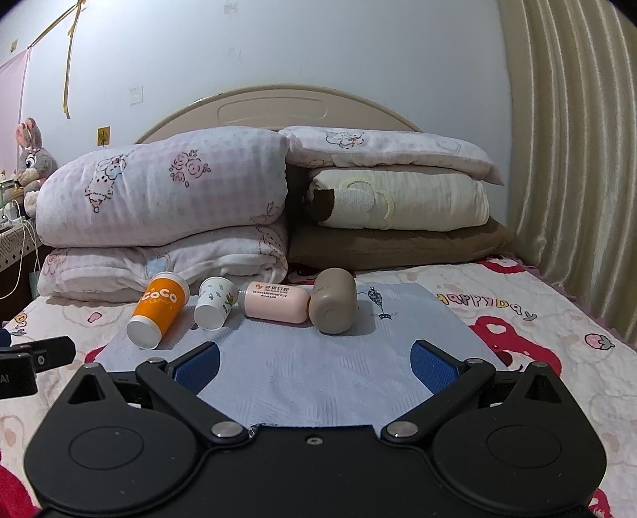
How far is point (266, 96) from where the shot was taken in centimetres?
91.6

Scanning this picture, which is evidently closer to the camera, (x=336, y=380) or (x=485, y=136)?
(x=336, y=380)

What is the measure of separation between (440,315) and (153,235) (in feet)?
1.892

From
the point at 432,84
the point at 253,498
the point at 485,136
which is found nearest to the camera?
the point at 253,498

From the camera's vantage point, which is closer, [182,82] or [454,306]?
[454,306]

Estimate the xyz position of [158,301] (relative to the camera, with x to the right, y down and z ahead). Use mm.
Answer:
(-251, 40, 434)

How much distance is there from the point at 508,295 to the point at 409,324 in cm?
31.3

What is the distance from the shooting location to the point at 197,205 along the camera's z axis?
524 millimetres

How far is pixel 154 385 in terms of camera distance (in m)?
0.072

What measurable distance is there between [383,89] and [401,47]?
0.226 meters

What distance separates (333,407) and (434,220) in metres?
0.545

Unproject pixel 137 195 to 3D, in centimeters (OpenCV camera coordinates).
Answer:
(-34.7, -16.0, 49.6)

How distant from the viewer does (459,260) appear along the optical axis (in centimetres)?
72.6

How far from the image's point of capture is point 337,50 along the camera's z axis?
91.0cm

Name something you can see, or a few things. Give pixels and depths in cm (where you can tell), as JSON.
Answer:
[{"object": "small white paper cup", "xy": [215, 302], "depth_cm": 45.3}, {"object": "curtain", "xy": [577, 159]}, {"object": "pink bottle-cup", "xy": [276, 301], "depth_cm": 46.2}, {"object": "taupe tumbler", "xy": [334, 305], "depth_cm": 42.9}]

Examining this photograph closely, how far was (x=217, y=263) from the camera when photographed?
0.564m

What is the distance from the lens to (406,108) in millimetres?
1013

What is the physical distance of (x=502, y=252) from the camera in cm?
74.9
